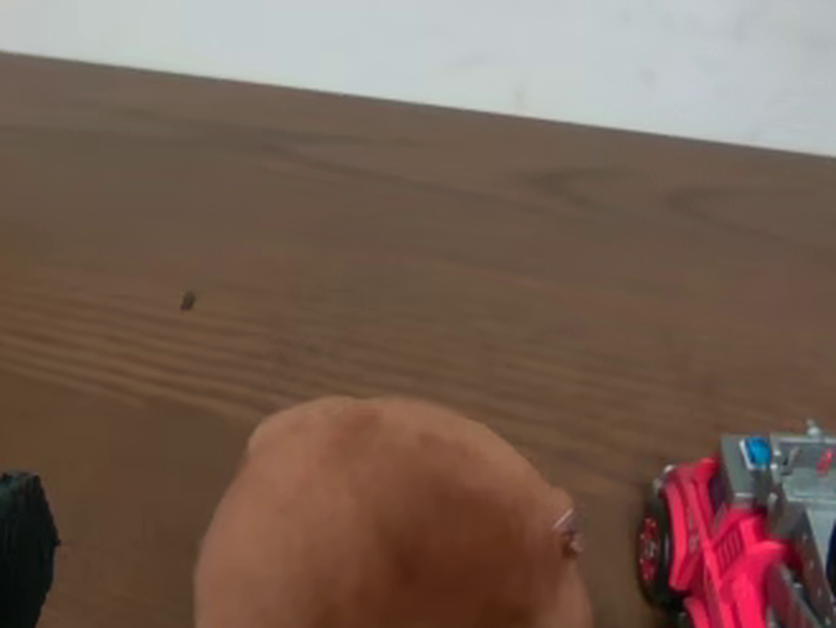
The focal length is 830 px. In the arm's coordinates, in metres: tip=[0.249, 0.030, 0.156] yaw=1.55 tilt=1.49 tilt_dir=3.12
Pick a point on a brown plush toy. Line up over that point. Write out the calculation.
Brown plush toy: at (384, 545)
Spot straight below the gripper: below the picture
Offset right in the picture ≈ -0.005 m
Offset up in the picture ≈ 0.067 m
Picture right, in the arm's axes = (cos(yaw), sin(yaw)) = (cos(1.55), sin(1.55)) = (0.021, 1.000)
Picture up, in the arm's axes = (-sin(yaw), cos(yaw)) = (-1.000, 0.021)
Move = offset right × picture right + offset up × picture up = -0.005 × (0.021, 1.000) + 0.067 × (-1.000, 0.021) = (-0.067, -0.004) m
New position = tip + move = (0.249, 0.030) + (-0.067, -0.004) = (0.182, 0.026) m
Length of the move = √((-0.067)² + (-0.004)²) = 0.067 m
Lined up already (within 0.02 m)? 0.067 ≥ 0.02, so no
